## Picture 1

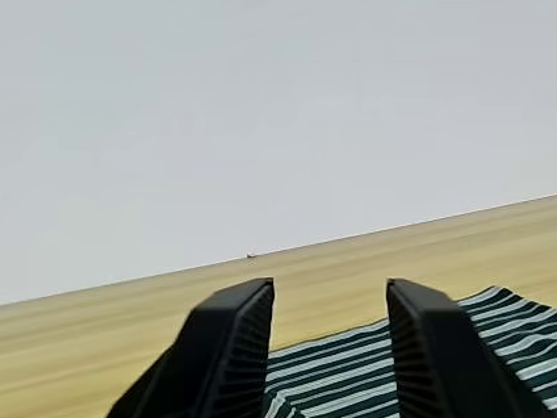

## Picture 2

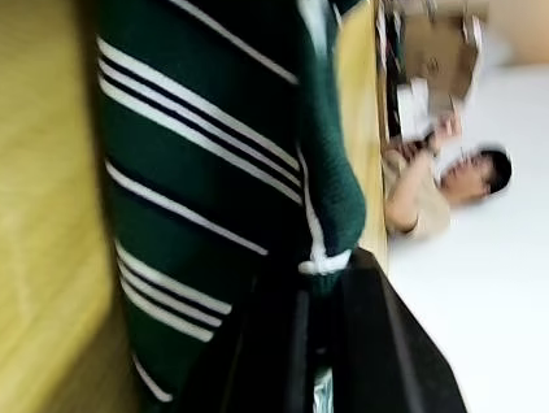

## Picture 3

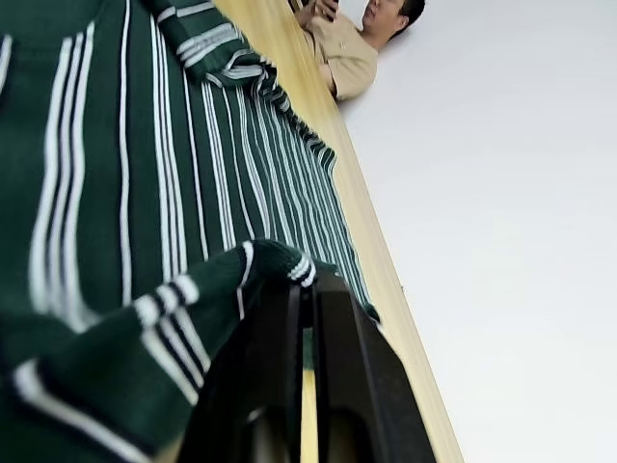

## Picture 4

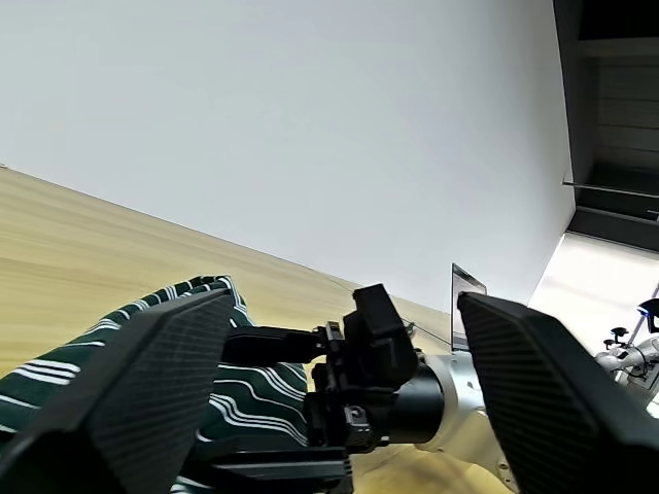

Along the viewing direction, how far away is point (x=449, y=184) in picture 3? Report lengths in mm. Around 752 millimetres
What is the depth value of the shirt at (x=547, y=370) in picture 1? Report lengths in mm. Around 245 millimetres
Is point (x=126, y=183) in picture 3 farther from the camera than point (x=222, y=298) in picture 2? Yep
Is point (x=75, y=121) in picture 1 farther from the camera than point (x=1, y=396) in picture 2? Yep
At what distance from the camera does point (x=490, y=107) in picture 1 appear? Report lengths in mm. Around 706 millimetres
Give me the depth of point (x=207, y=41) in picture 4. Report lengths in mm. Around 571 millimetres
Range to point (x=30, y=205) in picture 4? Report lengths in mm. Around 423 millimetres
